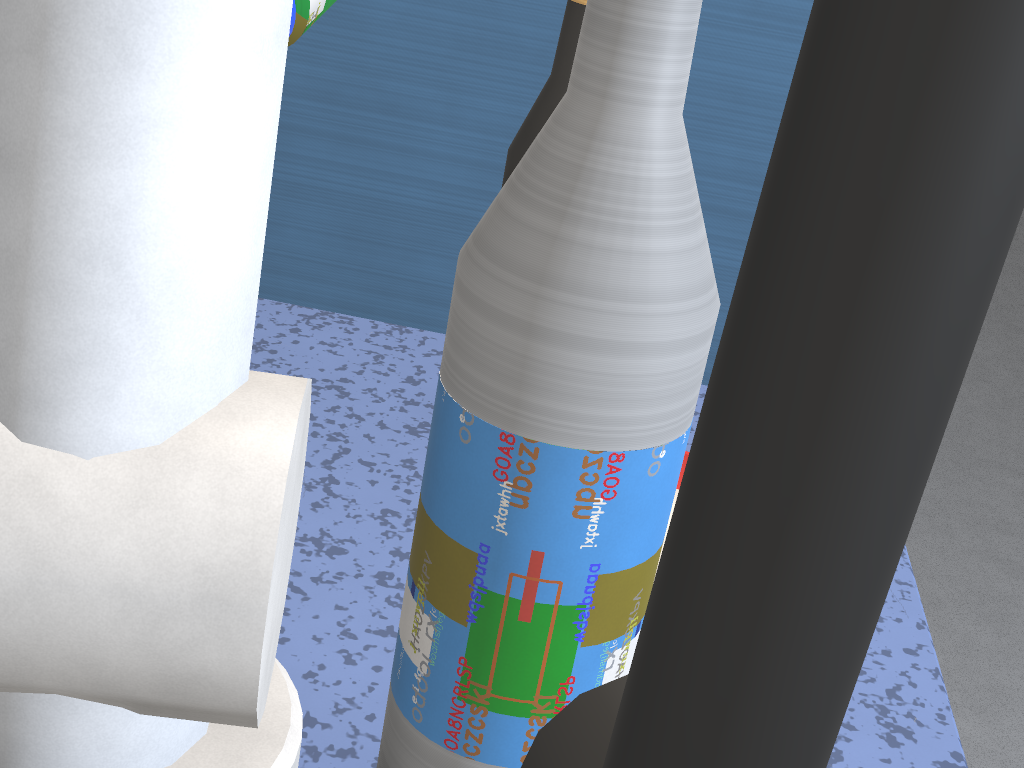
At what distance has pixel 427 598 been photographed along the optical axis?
1.432 ft

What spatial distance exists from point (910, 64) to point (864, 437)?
69mm

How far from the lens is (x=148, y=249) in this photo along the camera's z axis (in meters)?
0.364

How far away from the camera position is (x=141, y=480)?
1.228 ft

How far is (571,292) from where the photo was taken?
382mm

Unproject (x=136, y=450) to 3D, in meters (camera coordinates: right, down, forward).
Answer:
(-0.097, 0.017, 0.378)

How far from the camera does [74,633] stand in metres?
0.374

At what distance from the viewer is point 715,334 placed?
3.532 ft

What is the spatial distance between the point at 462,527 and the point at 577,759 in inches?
3.74

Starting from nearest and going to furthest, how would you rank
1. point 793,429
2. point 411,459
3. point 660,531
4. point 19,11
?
point 793,429 < point 19,11 < point 660,531 < point 411,459

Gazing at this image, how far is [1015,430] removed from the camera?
283.8cm

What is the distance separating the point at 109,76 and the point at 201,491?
0.348ft

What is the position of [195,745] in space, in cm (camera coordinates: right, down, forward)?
(-9.5, 10.8, 43.5)

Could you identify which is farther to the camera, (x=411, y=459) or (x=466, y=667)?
(x=411, y=459)

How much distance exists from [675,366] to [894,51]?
6.34 inches

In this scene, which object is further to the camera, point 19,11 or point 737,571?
point 19,11

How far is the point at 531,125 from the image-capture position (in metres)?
0.690

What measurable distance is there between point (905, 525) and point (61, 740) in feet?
0.798

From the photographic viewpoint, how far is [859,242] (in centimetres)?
25.7

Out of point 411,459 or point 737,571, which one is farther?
point 411,459

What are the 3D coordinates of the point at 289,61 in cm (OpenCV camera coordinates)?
(-15.7, -22.8, 102.9)

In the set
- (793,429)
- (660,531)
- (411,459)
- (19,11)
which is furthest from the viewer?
(411,459)

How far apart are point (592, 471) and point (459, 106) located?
0.669 metres
